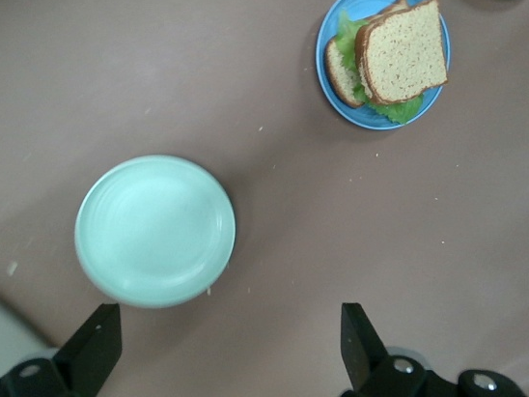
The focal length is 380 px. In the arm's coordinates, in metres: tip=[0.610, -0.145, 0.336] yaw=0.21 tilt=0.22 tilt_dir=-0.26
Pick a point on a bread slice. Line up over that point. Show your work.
Bread slice: pixel (400, 51)
Where the gripper would land: (198, 172)
Gap right in the image ≈ 0.254 m
Gap up in the image ≈ 0.145 m
Image right, in the arm's axes = (cos(yaw), sin(yaw)) = (cos(0.21), sin(0.21)) = (0.978, 0.208)
Image up, in the arm's axes = (-sin(yaw), cos(yaw)) = (-0.208, 0.978)
Move = gap right × image right + gap up × image up = 0.254 × (0.978, 0.208) + 0.145 × (-0.208, 0.978) = (0.218, 0.195) m
New position = tip + move = (0.610, -0.145) + (0.218, 0.195) = (0.828, 0.050) m
Length of the move = √(0.218² + 0.195²) = 0.292 m
Already lined up (within 0.02 m)? 0.292 ≥ 0.02, so no
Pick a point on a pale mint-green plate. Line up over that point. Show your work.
Pale mint-green plate: pixel (154, 227)
Where the gripper would land: (198, 172)
Gap right in the image ≈ -0.061 m
Gap up in the image ≈ -0.073 m
Image right, in the arm's axes = (cos(yaw), sin(yaw)) = (cos(0.21), sin(0.21)) = (0.978, 0.208)
Image up, in the arm's axes = (-sin(yaw), cos(yaw)) = (-0.208, 0.978)
Move = gap right × image right + gap up × image up = -0.061 × (0.978, 0.208) + (-0.073) × (-0.208, 0.978) = (-0.044, -0.084) m
New position = tip + move = (0.610, -0.145) + (-0.044, -0.084) = (0.566, -0.229) m
Length of the move = √((-0.044)² + (-0.084)²) = 0.095 m
Already lined up (within 0.02 m)? 0.095 ≥ 0.02, so no
